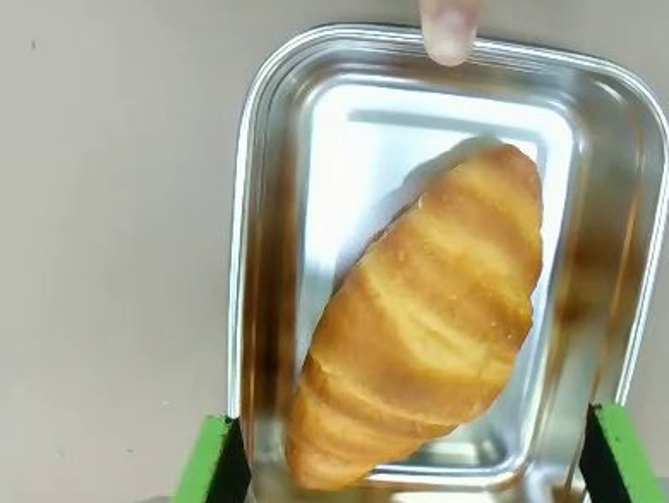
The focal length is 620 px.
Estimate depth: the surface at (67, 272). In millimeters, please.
About 240mm from the camera.
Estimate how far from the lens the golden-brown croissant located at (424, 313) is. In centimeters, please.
19.2cm from the camera.
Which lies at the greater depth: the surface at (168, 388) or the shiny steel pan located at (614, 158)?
It's the surface at (168, 388).
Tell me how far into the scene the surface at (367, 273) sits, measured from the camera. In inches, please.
Maybe 7.9in.
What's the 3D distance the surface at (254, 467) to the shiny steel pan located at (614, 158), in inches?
Best guess: 6.8in.
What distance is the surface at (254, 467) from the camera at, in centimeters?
About 22.5cm.
